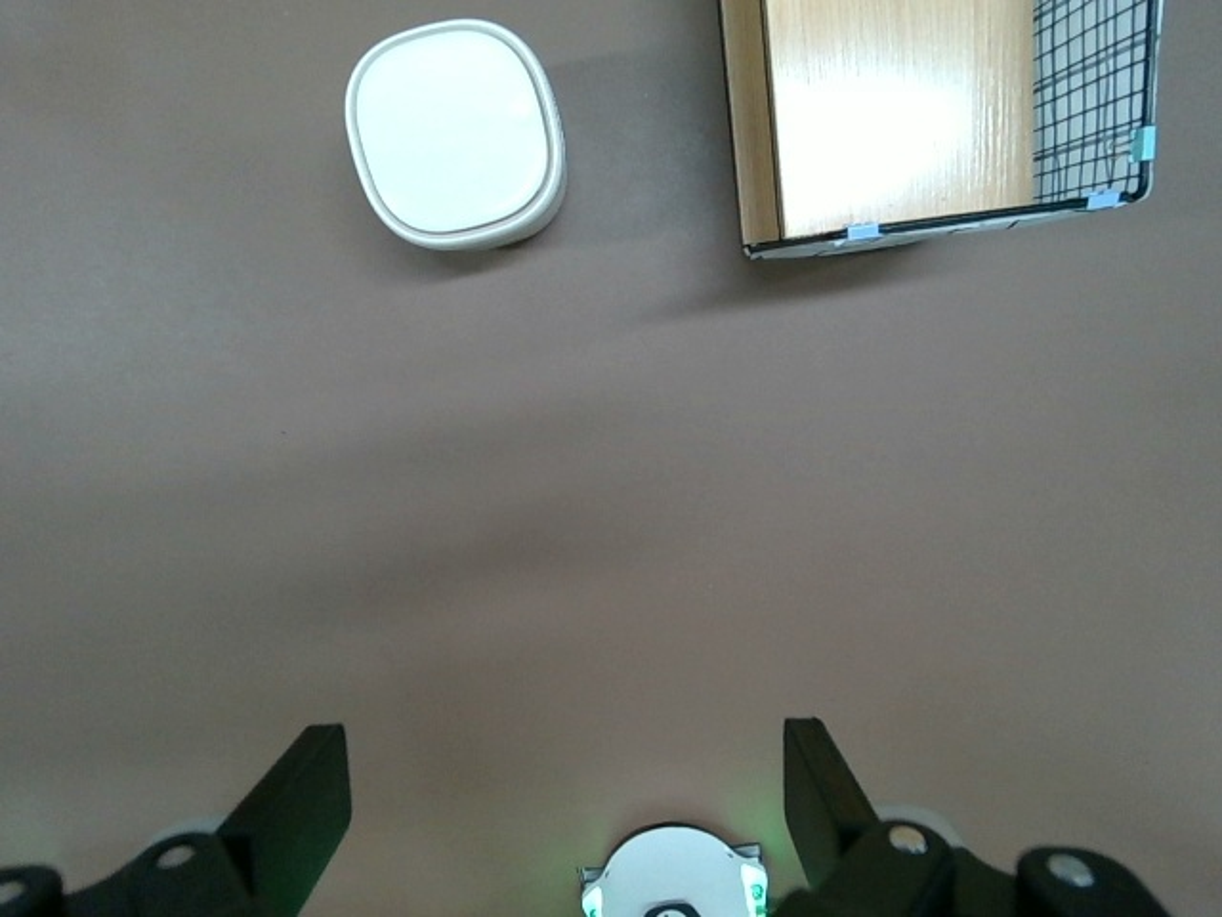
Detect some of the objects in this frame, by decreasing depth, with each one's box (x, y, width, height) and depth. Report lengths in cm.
1. light wooden board: [720, 0, 61, 245]; 56.1 cm
2. white plastic container: [346, 19, 221, 231]; 46.0 cm
3. light wooden board: [762, 0, 271, 237]; 42.8 cm

